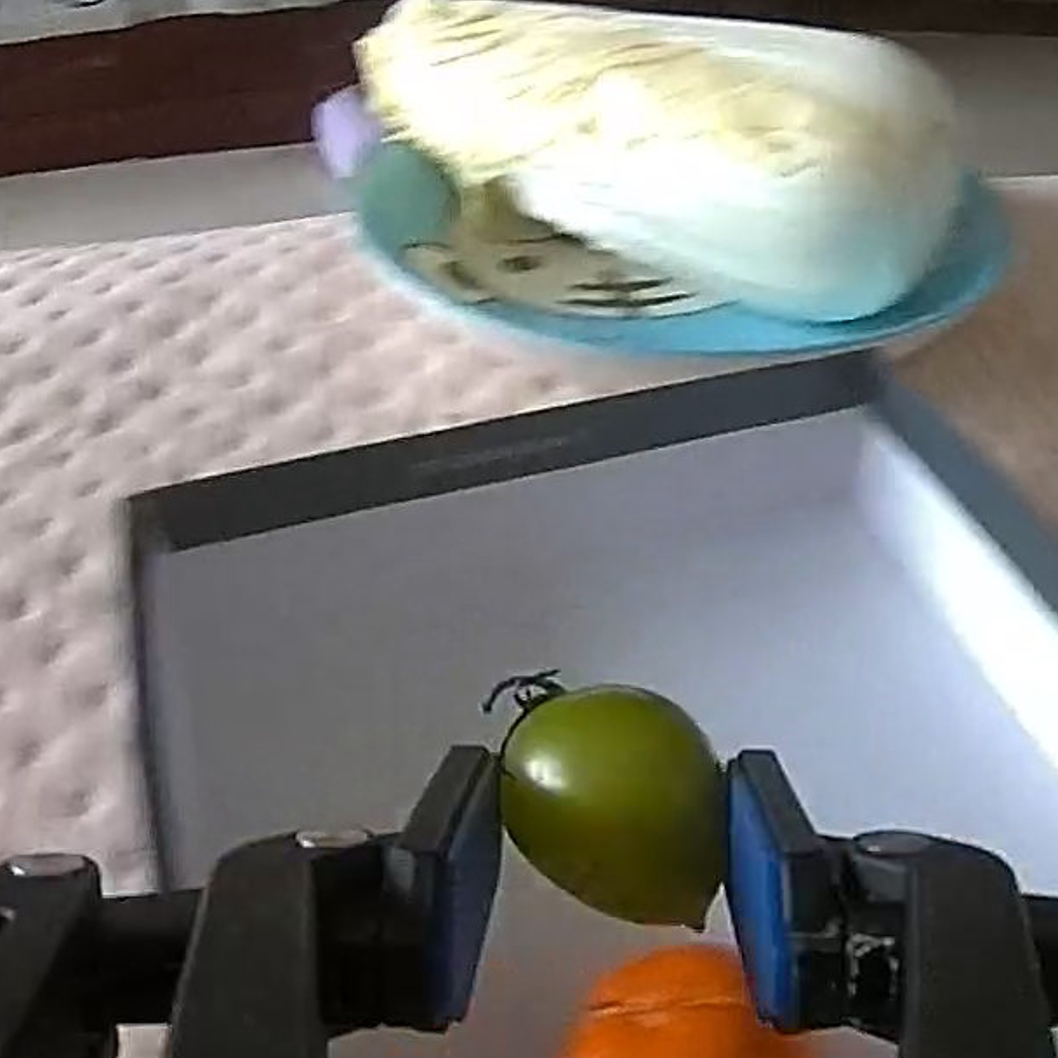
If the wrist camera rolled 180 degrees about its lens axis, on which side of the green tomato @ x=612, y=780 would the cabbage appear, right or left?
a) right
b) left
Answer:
b)
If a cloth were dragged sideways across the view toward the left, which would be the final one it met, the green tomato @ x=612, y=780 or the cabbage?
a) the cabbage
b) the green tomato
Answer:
b)
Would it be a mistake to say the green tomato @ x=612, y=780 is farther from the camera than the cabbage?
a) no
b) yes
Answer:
b)
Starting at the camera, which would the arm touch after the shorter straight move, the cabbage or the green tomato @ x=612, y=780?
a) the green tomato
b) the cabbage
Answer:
a)
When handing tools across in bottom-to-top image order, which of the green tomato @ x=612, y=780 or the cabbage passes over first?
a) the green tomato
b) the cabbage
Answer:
a)
